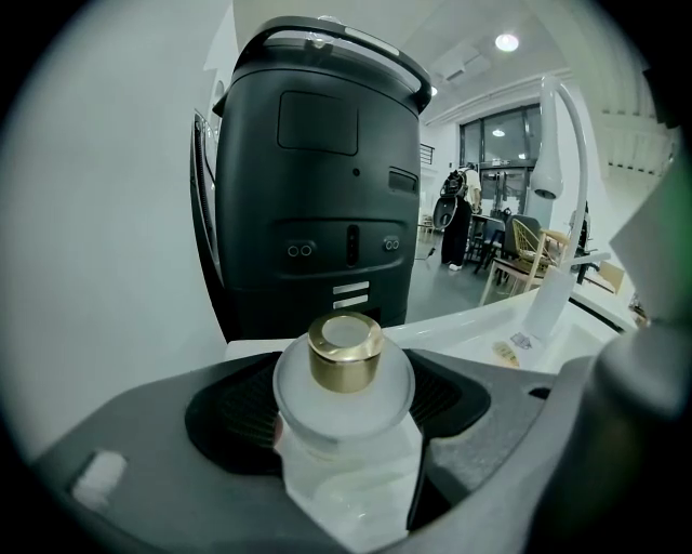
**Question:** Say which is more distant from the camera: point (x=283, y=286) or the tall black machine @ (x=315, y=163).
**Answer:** point (x=283, y=286)

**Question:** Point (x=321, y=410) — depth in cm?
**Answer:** 6.7 centimeters

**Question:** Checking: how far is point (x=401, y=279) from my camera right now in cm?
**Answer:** 48.0 centimeters

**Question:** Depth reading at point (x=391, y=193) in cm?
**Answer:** 36.1 centimeters

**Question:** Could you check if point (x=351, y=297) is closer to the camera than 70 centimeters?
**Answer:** yes

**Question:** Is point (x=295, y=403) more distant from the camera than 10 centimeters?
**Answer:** no

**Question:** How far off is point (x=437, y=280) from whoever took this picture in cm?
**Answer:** 173.6 centimeters

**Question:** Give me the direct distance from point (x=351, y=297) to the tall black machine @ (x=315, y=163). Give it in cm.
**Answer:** 30.2 centimeters

